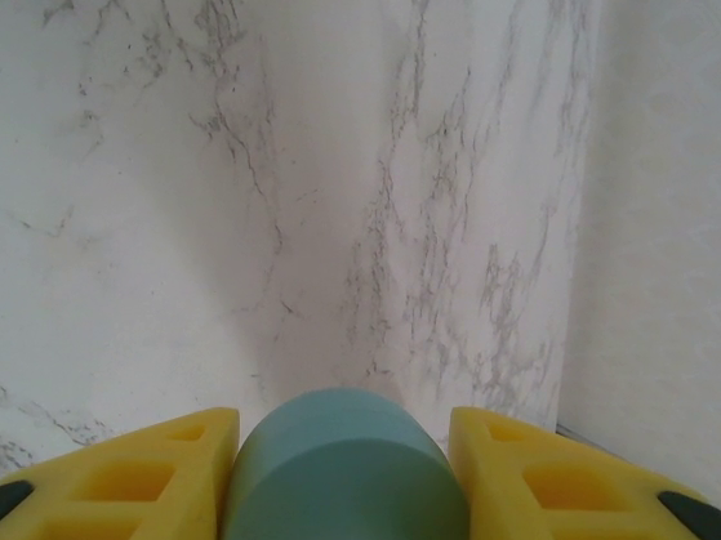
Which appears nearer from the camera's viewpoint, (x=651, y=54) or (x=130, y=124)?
(x=130, y=124)

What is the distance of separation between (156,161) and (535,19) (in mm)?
284

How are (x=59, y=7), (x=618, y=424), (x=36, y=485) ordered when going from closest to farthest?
(x=36, y=485)
(x=59, y=7)
(x=618, y=424)

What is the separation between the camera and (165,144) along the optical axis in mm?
183

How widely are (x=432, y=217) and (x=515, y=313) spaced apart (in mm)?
223

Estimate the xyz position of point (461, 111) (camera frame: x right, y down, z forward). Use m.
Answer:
(0.062, -0.099, 0.317)

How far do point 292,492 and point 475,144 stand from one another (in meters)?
0.309

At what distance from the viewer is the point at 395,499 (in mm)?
72

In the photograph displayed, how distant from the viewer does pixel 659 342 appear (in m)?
0.632

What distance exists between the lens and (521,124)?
0.380m

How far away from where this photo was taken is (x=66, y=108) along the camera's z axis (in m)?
0.154

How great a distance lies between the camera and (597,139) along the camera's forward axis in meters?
0.521

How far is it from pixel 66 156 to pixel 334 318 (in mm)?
172

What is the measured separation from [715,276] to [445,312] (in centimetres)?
32.6

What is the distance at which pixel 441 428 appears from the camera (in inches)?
18.87

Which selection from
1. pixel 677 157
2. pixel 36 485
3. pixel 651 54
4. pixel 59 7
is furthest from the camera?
pixel 677 157

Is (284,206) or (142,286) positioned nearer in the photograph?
(142,286)

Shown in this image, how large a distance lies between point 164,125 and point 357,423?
0.147 metres

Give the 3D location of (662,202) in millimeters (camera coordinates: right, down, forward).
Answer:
(304, -67, 518)

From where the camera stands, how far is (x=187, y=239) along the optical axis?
20.4 cm

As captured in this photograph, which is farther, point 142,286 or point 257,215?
point 257,215

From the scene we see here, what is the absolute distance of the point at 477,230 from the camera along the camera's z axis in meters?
0.389

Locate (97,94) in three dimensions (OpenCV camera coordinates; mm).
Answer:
(-86, -57, 160)
